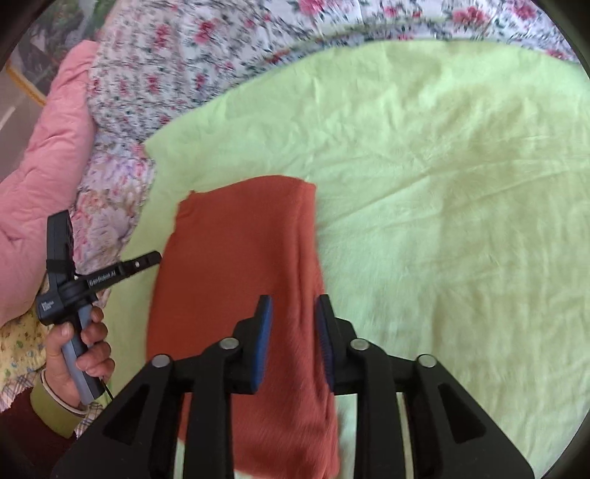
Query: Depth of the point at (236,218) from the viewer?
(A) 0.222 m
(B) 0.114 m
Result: A
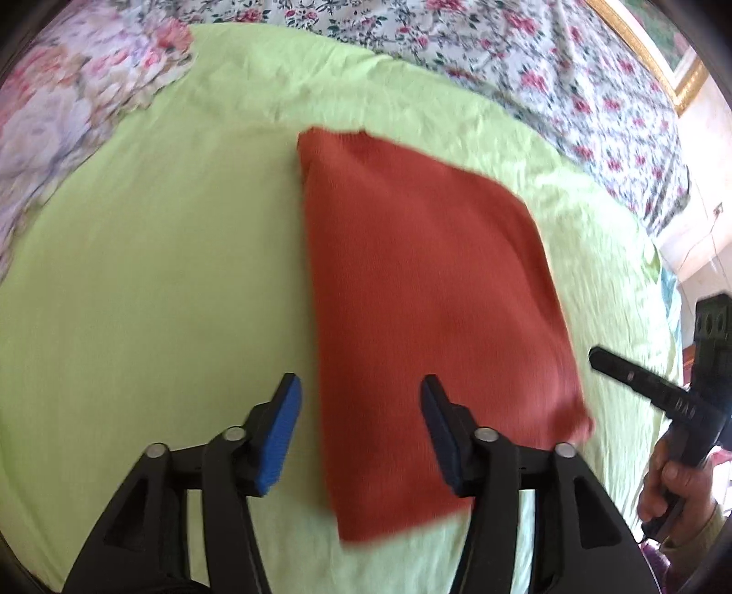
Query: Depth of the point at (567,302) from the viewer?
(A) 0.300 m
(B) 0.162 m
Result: A
